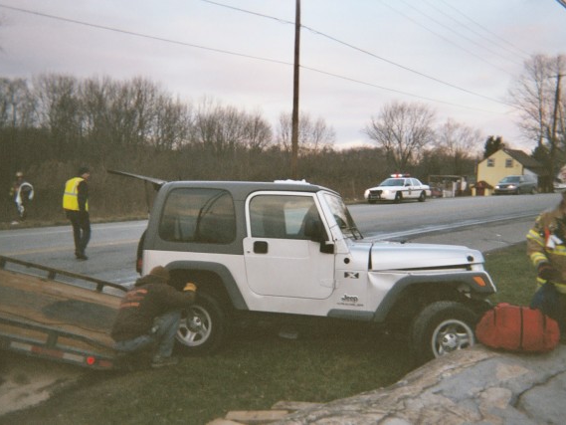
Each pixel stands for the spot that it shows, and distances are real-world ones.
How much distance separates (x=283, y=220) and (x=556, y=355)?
9.32 ft

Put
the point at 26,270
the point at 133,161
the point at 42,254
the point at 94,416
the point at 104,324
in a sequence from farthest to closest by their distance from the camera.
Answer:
1. the point at 133,161
2. the point at 42,254
3. the point at 26,270
4. the point at 104,324
5. the point at 94,416

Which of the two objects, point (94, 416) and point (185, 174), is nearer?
point (94, 416)

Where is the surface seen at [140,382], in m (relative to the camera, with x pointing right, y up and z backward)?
(-1.37, -1.63, -4.87)

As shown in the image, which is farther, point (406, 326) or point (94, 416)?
point (406, 326)

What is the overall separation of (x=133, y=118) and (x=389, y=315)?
4865 centimetres

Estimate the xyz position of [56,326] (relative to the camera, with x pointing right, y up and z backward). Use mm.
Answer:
(-2355, -1187, -5258)

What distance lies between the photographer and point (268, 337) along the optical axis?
6.25 m

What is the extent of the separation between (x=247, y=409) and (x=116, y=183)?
25.7m

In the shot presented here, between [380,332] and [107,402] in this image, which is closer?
[107,402]

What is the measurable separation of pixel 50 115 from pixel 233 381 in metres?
44.1

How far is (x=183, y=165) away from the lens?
4031 cm

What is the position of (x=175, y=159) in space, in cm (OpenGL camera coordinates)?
(-885, 434, -4177)

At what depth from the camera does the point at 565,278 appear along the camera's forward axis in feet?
15.3

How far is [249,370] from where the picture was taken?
17.1 ft

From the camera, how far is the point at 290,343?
6001 mm

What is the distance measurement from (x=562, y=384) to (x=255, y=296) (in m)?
2.93

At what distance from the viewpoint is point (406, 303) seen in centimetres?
532

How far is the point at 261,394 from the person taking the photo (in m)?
4.67

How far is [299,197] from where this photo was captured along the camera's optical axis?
5.47 m

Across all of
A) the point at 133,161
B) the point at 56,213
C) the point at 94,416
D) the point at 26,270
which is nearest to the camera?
the point at 94,416

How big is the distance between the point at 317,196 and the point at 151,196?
24.3 meters

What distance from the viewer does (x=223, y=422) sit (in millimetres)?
3881
